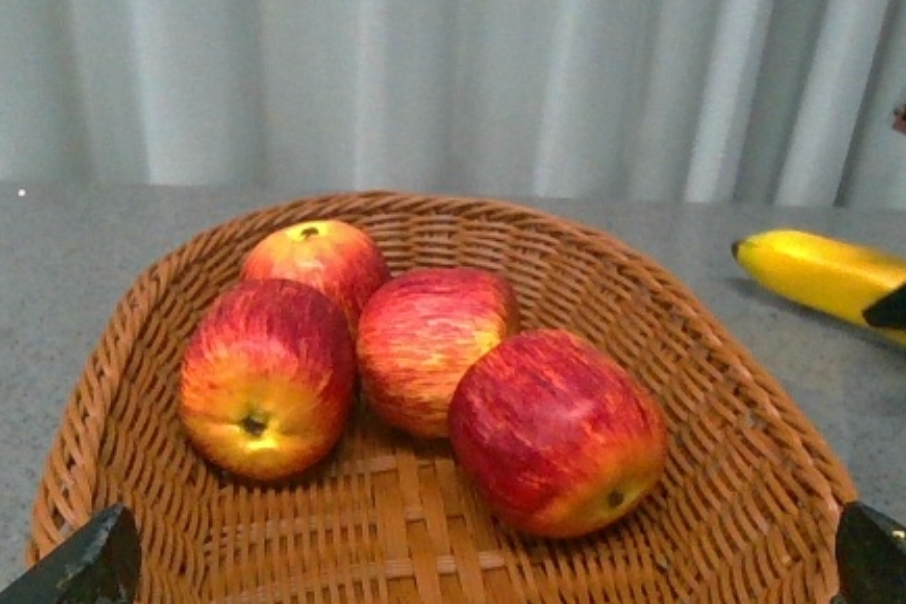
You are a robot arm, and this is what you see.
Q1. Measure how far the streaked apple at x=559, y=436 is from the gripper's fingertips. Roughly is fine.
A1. 167 mm

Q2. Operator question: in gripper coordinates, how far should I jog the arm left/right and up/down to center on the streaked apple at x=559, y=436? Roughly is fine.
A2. 42 mm to the right, 88 mm down

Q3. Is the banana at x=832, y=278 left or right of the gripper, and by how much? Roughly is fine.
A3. 229 mm to the right

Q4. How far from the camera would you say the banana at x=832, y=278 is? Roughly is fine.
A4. 453 mm

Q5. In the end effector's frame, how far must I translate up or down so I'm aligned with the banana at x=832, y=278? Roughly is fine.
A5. 126 mm down

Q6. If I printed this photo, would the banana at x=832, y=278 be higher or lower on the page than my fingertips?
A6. higher

